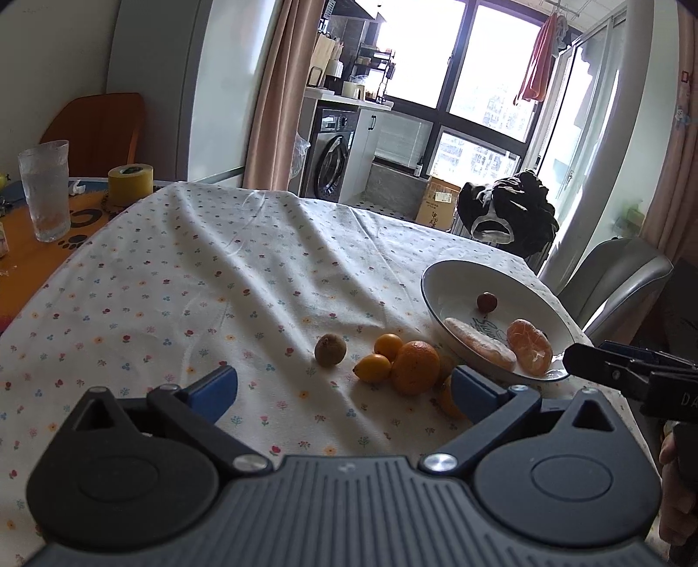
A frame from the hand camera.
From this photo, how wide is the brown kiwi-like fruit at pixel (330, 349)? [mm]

Around 24 millimetres, I'd say.

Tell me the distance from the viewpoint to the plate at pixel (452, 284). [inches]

I'd estimate 15.2 inches.

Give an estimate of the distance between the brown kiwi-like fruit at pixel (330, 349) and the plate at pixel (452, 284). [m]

Around 0.202 metres.

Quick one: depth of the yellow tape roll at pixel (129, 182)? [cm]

39.7 centimetres.

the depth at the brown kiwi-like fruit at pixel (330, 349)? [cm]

Approximately 25.4 centimetres.

